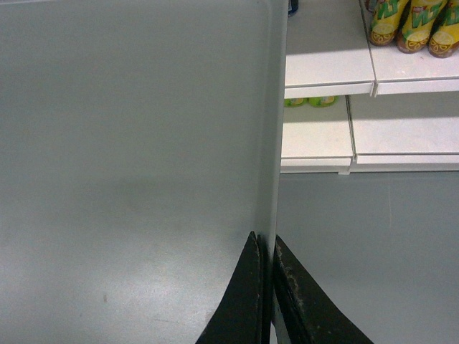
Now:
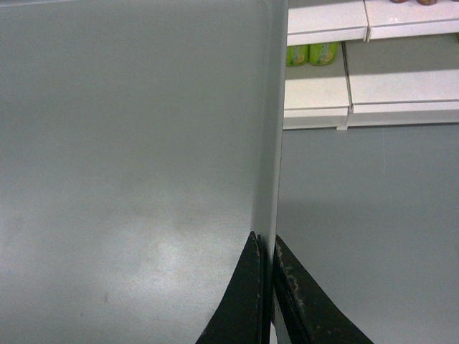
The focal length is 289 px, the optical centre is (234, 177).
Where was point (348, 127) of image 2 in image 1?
[351, 173]
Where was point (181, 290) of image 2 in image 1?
moved
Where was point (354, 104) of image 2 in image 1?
[358, 155]
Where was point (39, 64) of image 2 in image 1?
out of view
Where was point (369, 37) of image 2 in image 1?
[376, 93]
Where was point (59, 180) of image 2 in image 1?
out of view
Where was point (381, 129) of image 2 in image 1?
[386, 175]
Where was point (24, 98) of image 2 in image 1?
out of view
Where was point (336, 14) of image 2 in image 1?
[340, 64]
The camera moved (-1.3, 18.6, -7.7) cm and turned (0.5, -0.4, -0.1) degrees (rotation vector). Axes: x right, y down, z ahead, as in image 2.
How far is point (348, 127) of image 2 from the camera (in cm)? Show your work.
Same point in image 1: (351, 173)
Lens distortion: small
Corrected for the turn = (351, 173) rotated by (-0.5, 0.4, 0.1) degrees = (353, 176)
Disparity in y = 176 - 127 = 49 px
Pixels from centre = 176 - 177 = -1 px
Depth = (focal length · move down - pixels from centre · move ahead) / disparity = (289 · 18.6 - (-1) · (-7.7)) / 49 = (5375.4 - 7.7) / 49 = 5367.7 / 49 = 109.5 cm
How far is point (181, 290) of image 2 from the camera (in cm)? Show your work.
Same point in image 1: it moved, so can't triangulate
Depth by eye ≈ 10.4 cm
